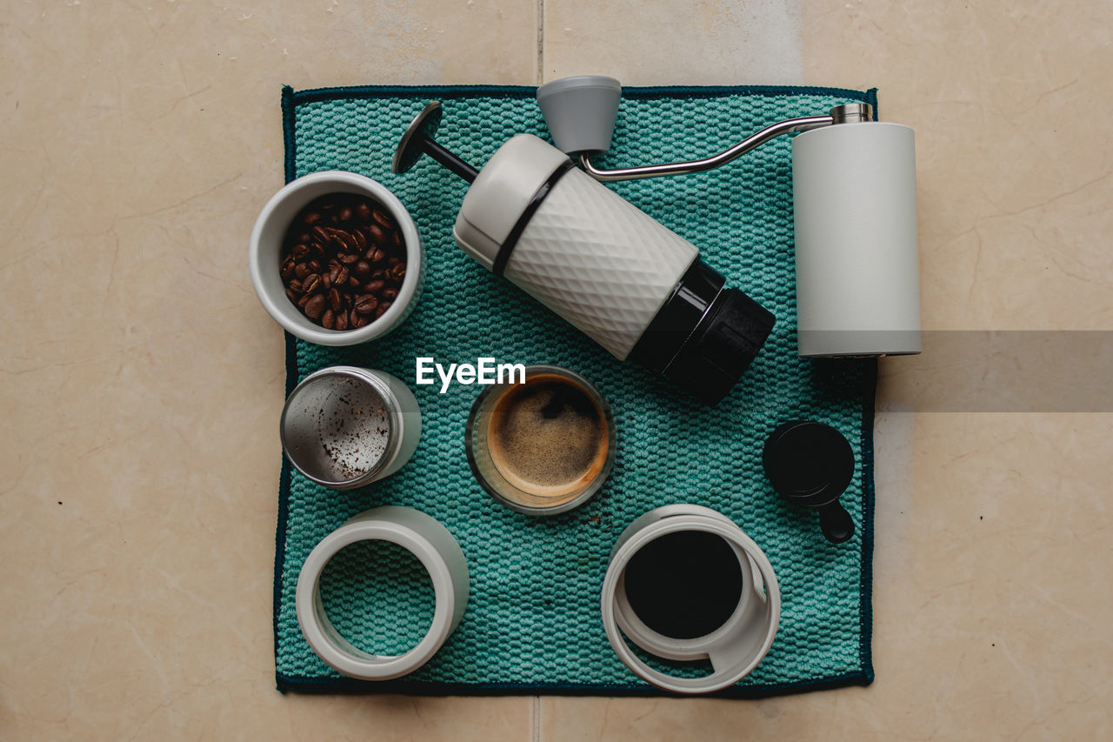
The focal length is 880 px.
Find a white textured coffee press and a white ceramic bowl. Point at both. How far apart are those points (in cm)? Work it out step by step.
White textured coffee press: at (596, 262), depth: about 37.0 cm
White ceramic bowl: at (274, 242), depth: about 39.4 cm
Offset across the image: about 14.3 cm
Depth offset = 39.4 - 37.0 = 2.4 cm
Distance = sqrt(offset across the image^2 + depth offset^2) = sqrt(14.3^2 + 2.4^2) = 14.5 cm
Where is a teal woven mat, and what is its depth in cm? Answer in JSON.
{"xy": [648, 412], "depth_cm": 41.8}
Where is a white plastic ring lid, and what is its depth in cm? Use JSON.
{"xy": [714, 645], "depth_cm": 38.3}
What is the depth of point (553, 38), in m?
0.435
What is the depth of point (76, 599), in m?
0.440
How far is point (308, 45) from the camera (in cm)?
43.8
